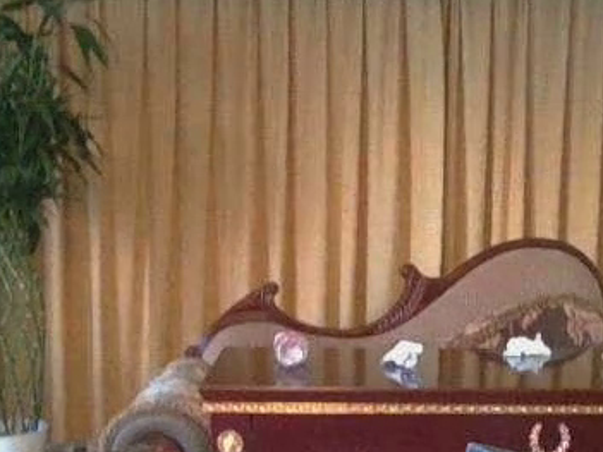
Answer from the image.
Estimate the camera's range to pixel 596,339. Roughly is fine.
247cm

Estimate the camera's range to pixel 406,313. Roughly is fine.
275cm

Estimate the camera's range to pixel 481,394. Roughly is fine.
113cm

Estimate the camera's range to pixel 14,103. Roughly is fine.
249cm

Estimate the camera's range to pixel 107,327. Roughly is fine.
324cm

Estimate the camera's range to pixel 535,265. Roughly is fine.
274cm

